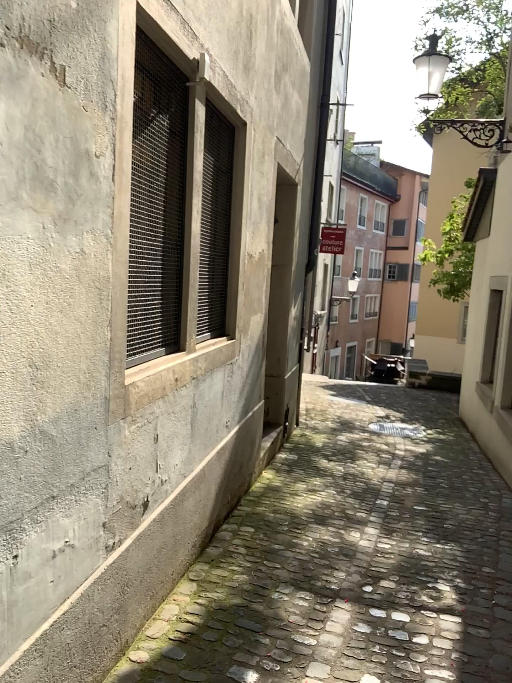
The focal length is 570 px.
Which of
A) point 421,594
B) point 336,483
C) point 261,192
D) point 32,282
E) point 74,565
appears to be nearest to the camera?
point 32,282

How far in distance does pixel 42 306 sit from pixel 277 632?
1.72 metres

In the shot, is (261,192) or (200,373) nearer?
(200,373)

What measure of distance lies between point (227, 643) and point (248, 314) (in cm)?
215

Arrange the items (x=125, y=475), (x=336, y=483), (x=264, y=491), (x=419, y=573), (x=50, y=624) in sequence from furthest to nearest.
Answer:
(x=336, y=483) → (x=264, y=491) → (x=419, y=573) → (x=125, y=475) → (x=50, y=624)

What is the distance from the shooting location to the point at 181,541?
2789mm

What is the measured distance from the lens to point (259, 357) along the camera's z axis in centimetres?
461

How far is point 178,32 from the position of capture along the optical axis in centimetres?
224

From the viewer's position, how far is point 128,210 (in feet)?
6.48

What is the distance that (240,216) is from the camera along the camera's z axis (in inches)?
137

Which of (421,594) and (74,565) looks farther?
(421,594)

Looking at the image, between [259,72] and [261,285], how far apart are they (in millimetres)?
1469

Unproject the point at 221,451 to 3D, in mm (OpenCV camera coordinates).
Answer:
(-213, 664, 3393)

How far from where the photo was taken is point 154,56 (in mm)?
2191

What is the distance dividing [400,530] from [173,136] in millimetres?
2731

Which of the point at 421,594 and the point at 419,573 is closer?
the point at 421,594

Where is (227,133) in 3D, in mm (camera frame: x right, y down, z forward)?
(-177, -1196, 3303)

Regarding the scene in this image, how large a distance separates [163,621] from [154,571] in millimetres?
202

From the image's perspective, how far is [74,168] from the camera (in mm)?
1571

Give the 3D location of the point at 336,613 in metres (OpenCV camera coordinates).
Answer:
(0.36, 1.24, 2.57)

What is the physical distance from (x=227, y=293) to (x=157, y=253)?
3.56 feet

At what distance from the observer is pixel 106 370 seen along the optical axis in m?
1.88

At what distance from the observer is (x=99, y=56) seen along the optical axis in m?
1.65
